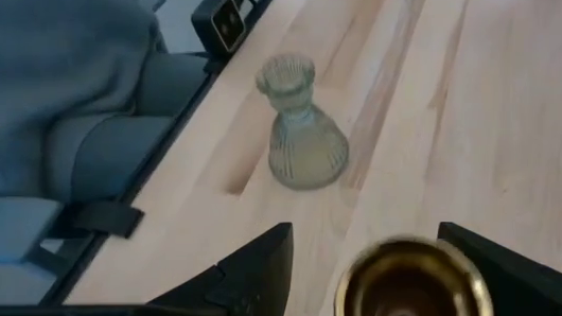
Prompt: how far away is the shiny brass candlestick seen at column 411, row 303 from the camera in this shot
Answer in inches. A rough figure will do. Don't use digits.
Response: three inches

